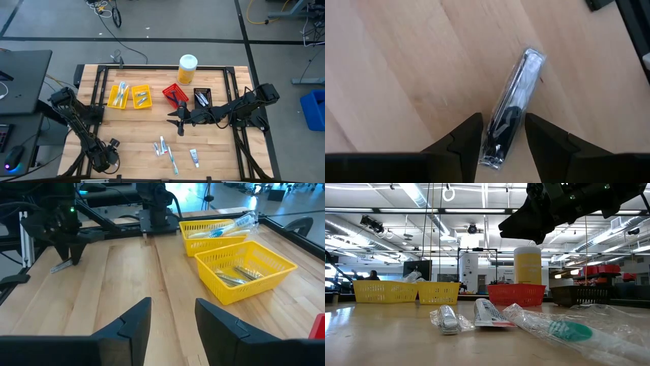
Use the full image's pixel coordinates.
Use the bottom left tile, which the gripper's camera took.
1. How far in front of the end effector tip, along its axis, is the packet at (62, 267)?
Approx. 29.8 centimetres
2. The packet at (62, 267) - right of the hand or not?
No
